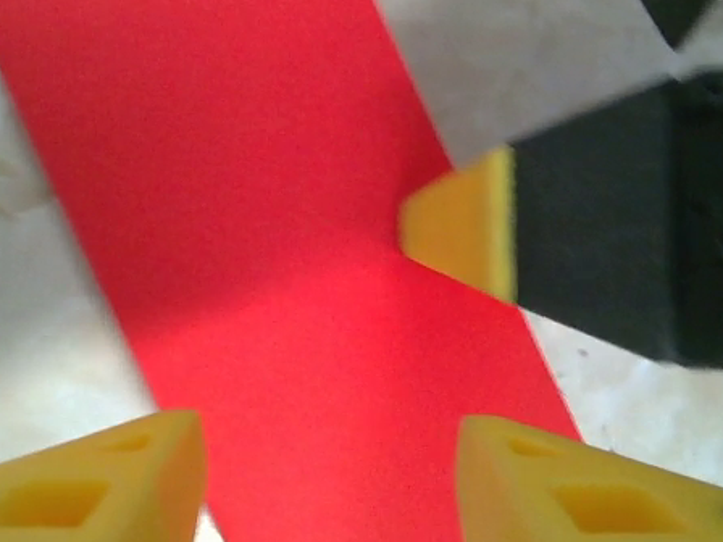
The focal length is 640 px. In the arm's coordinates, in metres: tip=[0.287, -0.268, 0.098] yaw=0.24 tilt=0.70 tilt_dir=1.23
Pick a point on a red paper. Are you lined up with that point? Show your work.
Red paper: at (199, 62)
Where the gripper would land, going straight down: (200, 372)
Offset right in the picture ≈ -0.004 m
Offset up in the picture ≈ 0.083 m
Picture right, in the arm's axes = (cos(yaw), sin(yaw)) = (cos(0.24), sin(0.24)) = (0.971, 0.238)
Picture up, in the arm's axes = (-sin(yaw), cos(yaw)) = (-0.238, 0.971)
Move = offset right * picture right + offset up * picture up = -0.004 * (0.971, 0.238) + 0.083 * (-0.238, 0.971) = (-0.024, 0.080) m
Target = tip + move = (0.287, -0.268) + (-0.024, 0.080) = (0.263, -0.188) m
Length of the move = sqrt((-0.024)^2 + 0.080^2) = 0.084 m
Lined up (within 0.02 m)? 0.084 >= 0.02, so no
